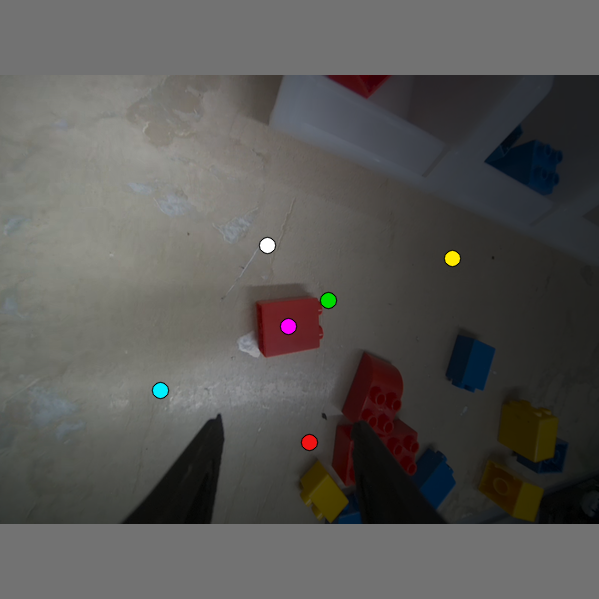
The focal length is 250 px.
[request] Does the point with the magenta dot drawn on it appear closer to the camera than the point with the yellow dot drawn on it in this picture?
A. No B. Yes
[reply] B
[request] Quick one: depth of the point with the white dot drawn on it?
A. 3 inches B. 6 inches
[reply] B
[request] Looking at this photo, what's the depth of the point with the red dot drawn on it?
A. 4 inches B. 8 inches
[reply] B
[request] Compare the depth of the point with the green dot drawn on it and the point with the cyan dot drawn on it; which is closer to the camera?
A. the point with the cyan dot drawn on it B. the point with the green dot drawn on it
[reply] A
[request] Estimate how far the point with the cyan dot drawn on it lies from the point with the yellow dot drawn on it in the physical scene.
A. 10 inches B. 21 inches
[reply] A
